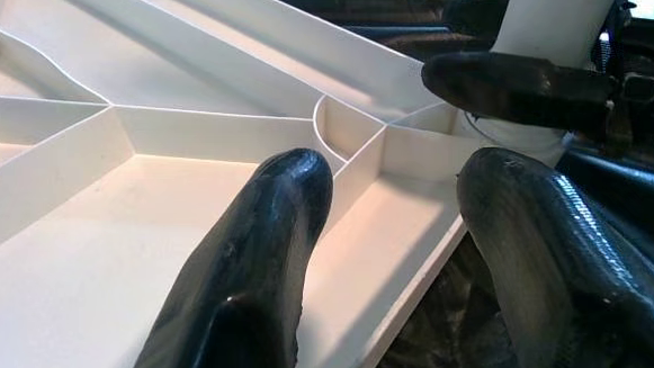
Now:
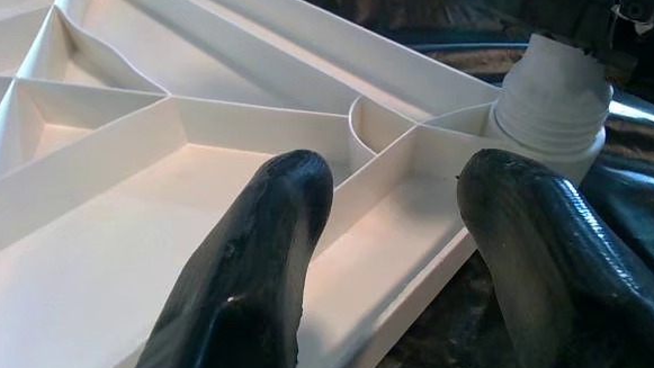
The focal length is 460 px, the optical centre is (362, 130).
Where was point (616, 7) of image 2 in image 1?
moved
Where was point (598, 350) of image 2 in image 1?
on the gripper
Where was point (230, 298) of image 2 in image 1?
on the gripper
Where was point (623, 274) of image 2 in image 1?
on the gripper
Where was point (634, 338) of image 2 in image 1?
on the gripper
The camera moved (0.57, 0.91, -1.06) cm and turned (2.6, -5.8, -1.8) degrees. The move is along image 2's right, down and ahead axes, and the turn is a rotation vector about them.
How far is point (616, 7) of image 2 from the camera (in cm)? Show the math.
In image 1: it moved, so can't triangulate
Depth ~ 14.2 cm
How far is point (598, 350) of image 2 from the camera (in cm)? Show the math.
In image 1: it moves with the camera, so can't triangulate
Depth ~ 6.0 cm
